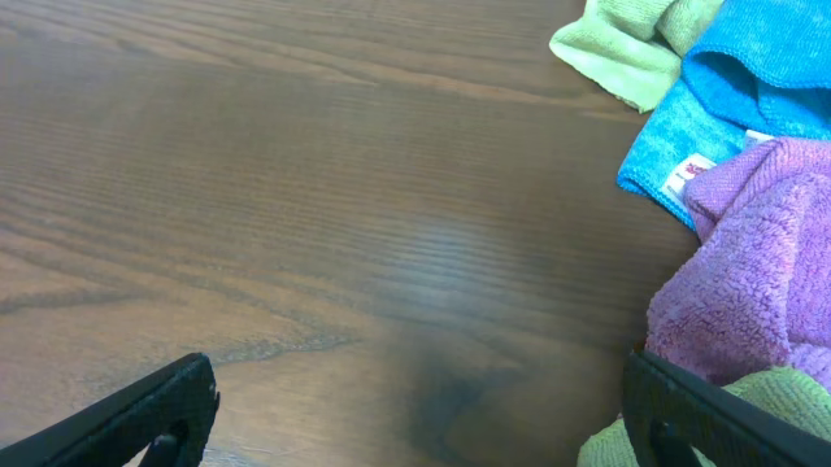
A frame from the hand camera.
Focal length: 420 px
[INFO] move to the white tag at (696,164) in tool frame: Right by 0.166 meters; up by 0.006 meters; forward by 0.169 meters
[INFO] move to the cloth at (625,44) in tool frame: Right by 0.148 meters; up by 0.069 meters; forward by 0.252 meters
